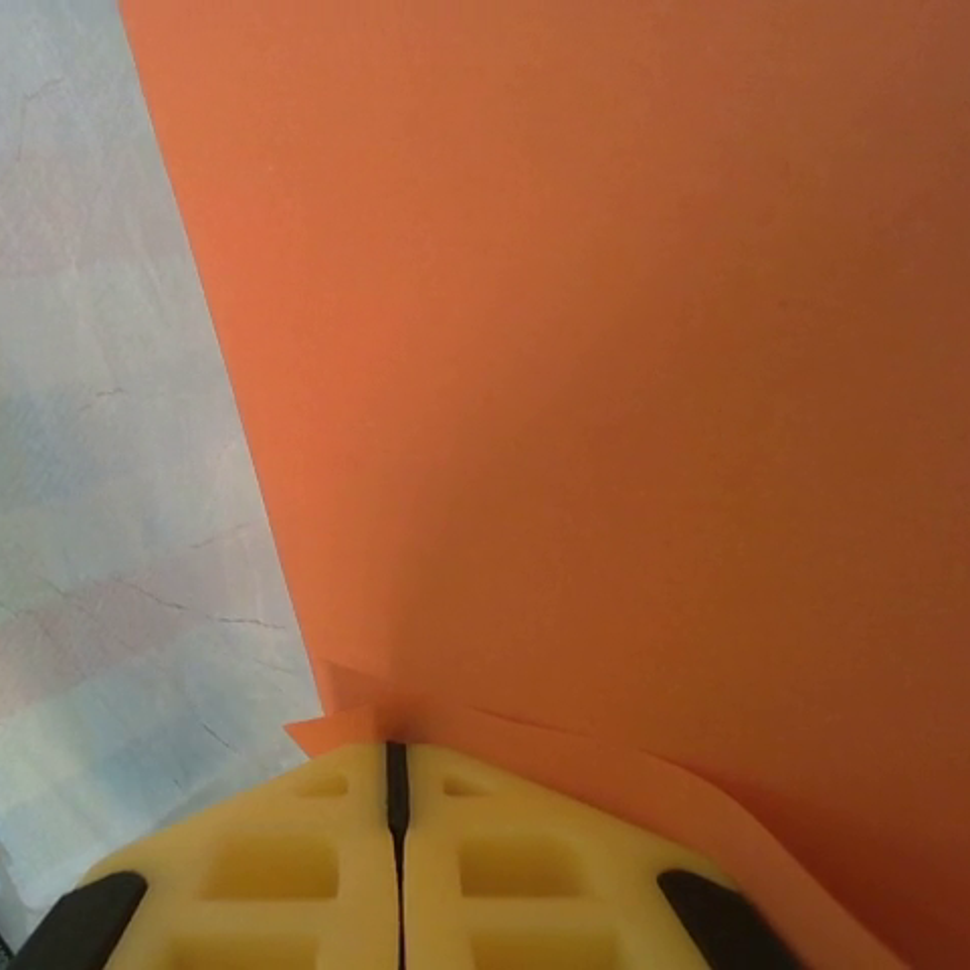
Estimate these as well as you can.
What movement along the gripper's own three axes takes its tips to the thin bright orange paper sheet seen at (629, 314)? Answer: right: 1.6 cm, up: 5.9 cm, back: 1.1 cm
